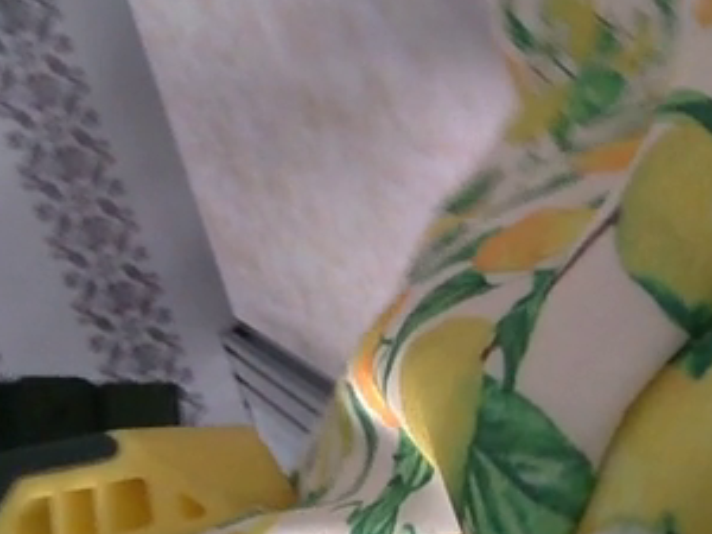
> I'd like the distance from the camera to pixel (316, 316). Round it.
24 inches
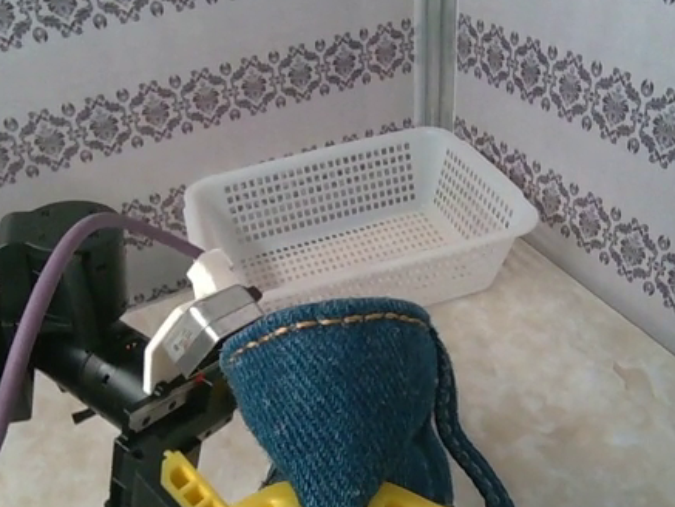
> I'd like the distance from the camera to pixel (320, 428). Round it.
3 inches
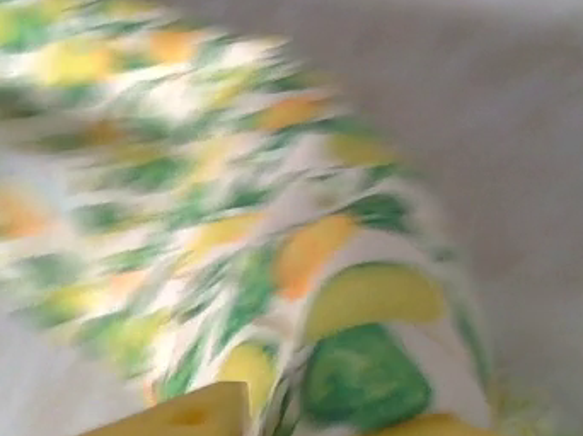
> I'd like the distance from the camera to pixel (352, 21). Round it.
19 inches
